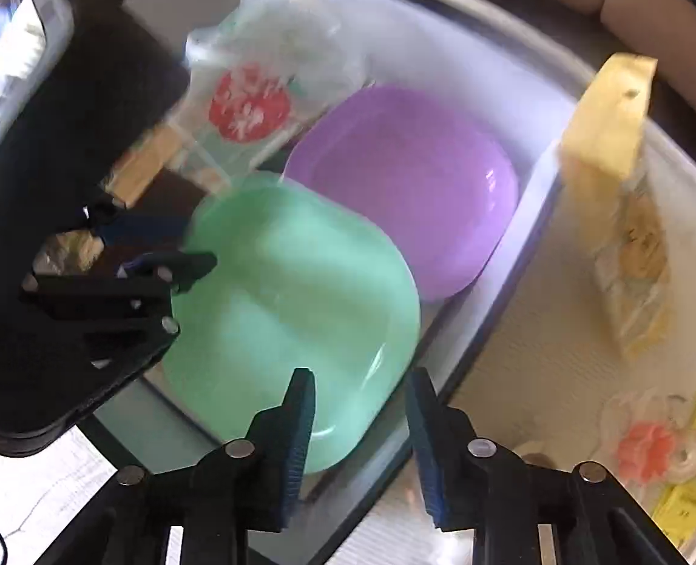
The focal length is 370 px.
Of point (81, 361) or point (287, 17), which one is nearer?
point (81, 361)

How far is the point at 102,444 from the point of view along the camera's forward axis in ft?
0.37

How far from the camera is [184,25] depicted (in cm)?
25.4

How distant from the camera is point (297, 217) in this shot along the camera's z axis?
17.7cm

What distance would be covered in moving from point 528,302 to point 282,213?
0.593ft

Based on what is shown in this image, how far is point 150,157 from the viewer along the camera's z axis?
0.25 metres

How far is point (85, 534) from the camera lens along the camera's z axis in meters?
0.05

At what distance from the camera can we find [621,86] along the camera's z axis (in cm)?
13.4

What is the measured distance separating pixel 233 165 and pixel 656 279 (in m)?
0.29

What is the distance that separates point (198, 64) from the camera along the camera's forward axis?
0.17 metres

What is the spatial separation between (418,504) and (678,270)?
12.32 inches

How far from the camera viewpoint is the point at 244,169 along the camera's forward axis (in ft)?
0.69

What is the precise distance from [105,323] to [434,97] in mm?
224

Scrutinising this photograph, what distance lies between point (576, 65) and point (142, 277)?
41.6cm

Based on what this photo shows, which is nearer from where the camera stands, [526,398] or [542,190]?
[542,190]

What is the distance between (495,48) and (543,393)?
0.745 ft

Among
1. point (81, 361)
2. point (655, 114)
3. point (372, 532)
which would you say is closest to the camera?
point (81, 361)

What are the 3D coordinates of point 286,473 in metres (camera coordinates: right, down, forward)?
(-0.014, 0.043, 0.076)

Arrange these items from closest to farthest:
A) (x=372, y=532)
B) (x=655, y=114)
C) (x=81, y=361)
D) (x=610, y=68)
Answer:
(x=81, y=361)
(x=610, y=68)
(x=372, y=532)
(x=655, y=114)

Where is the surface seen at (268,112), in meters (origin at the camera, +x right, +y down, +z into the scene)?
(-0.045, -0.094, 0.189)

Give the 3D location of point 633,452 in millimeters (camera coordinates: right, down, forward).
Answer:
(211, 128, 196)

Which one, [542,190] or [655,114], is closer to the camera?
[542,190]

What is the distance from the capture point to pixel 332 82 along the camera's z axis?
0.20 m
